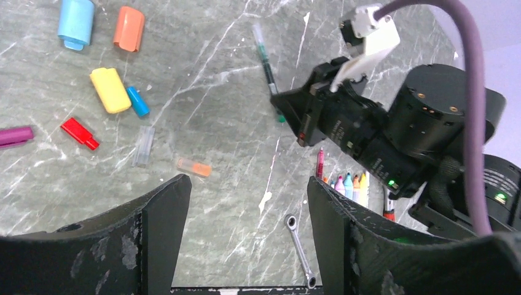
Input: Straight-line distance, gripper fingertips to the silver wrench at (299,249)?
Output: 32 centimetres
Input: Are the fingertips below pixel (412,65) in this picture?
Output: yes
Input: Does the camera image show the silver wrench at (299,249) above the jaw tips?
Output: no
